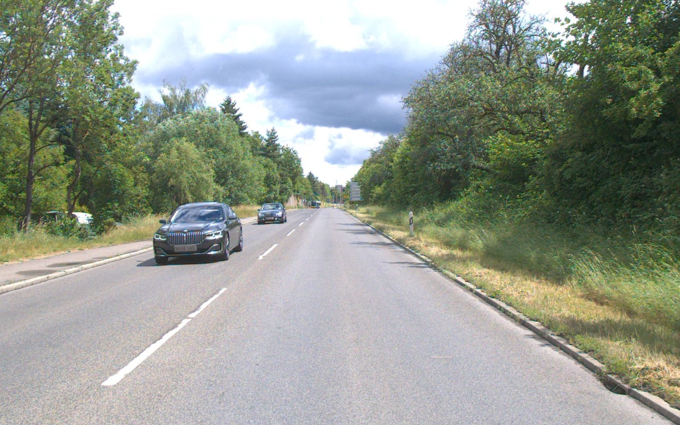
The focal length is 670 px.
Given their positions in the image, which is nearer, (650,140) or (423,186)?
(650,140)

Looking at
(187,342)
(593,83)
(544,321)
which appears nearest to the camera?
(187,342)

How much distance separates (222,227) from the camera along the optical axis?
18020mm

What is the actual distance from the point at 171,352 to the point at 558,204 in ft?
47.7

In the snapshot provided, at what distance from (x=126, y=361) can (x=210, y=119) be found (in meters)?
67.8

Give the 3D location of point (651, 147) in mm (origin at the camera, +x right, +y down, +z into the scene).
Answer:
(7112, -1418, 15172)

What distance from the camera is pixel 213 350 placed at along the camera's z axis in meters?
6.92

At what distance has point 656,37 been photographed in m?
15.2

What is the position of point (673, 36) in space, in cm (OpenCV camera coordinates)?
(756, -380, 1503)

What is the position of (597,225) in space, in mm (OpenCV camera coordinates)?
(6199, 312, 16018)

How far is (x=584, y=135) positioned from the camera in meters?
17.0

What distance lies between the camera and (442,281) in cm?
1307

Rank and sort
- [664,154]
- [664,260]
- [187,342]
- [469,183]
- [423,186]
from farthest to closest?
[423,186] → [469,183] → [664,154] → [664,260] → [187,342]

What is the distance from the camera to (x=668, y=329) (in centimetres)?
805

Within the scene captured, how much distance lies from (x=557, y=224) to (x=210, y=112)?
189 ft

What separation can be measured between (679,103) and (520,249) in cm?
483

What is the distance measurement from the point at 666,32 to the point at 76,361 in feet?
46.9

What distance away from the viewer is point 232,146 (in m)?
70.2

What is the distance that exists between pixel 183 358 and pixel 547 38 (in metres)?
13.4

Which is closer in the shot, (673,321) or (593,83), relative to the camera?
(673,321)

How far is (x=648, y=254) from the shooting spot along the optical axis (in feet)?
37.6

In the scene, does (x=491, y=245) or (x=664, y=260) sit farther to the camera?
(x=491, y=245)

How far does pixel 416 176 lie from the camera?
162 ft
